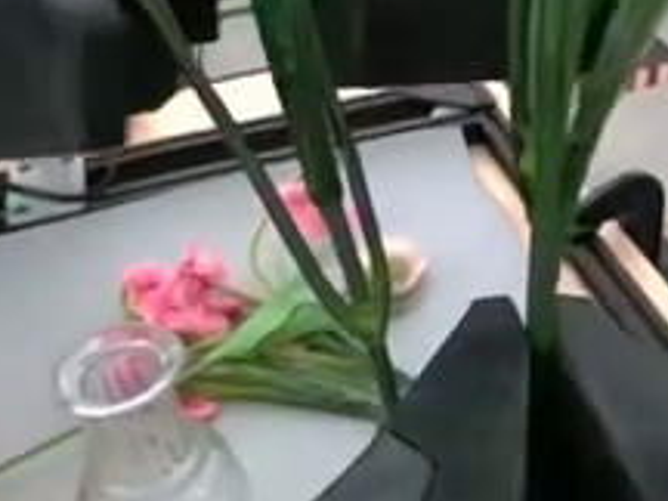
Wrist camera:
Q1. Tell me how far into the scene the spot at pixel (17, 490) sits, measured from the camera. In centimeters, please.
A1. Approx. 51.7cm.

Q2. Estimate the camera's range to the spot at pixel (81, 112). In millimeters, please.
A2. Approx. 114mm.

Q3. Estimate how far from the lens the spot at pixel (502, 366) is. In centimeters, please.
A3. Approx. 8.5cm.

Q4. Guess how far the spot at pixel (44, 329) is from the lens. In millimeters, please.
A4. Approx. 607mm.

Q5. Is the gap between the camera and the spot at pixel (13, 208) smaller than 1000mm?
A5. Yes.

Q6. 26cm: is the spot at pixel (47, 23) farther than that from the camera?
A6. No.

